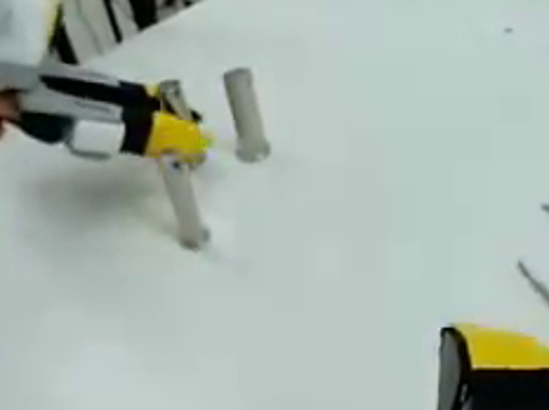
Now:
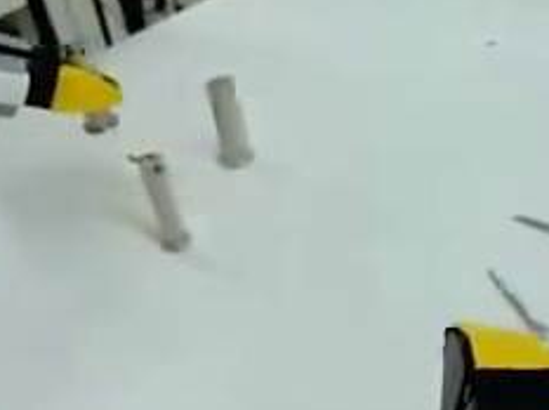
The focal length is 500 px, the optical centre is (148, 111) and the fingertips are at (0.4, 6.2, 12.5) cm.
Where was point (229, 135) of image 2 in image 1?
[246, 128]
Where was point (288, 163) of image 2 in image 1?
[305, 156]
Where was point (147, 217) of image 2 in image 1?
[165, 214]
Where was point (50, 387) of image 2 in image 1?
[67, 389]
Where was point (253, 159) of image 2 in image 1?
[270, 152]
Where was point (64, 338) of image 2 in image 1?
[82, 339]
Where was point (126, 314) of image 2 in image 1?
[144, 314]
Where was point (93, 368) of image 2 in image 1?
[111, 370]
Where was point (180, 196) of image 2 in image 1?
[198, 192]
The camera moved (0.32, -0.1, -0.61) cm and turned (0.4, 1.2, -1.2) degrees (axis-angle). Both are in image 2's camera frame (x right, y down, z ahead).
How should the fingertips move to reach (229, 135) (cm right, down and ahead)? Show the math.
Match in image 1: (246, 128)
Lens distortion: small
Without the rotation = (246, 128) rotated by (-0.4, -1.2, 1.2) degrees = (235, 133)
Disparity in x = 235 - 229 = 6 px, too small to triangulate
Depth ≈ 35.3 cm
Right of the camera = (x - centre x) * depth / focal length = (229 - 148) * 35.3 / 500 = 5.7 cm
Down from the camera = (y - centre y) * depth / focal length = (135 - 111) * 35.3 / 500 = 1.7 cm
Offset = (right, down, depth) - fingertips = (5.7, 1.7, 35.3) - (0.4, 6.2, 12.5) = (5.3, -4.5, 22.8) cm
Would closing now pinch that exact spot? no
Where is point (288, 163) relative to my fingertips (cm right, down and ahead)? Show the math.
Match in image 1: (305, 156)
Lens distortion: small
Without the rotation = (305, 156) rotated by (-0.4, -1.2, 1.2) degrees = (293, 162)
Disparity in x = 293 - 288 = 5 px, too small to triangulate
Depth ≈ 34.5 cm
Right of the camera ≈ 10.0 cm
Down from the camera ≈ 3.7 cm
Offset = (right, down, depth) - fingertips = (10.0, 3.7, 34.5) - (0.4, 6.2, 12.5) = (9.6, -2.5, 22.0) cm
Would closing now pinch that exact spot? no
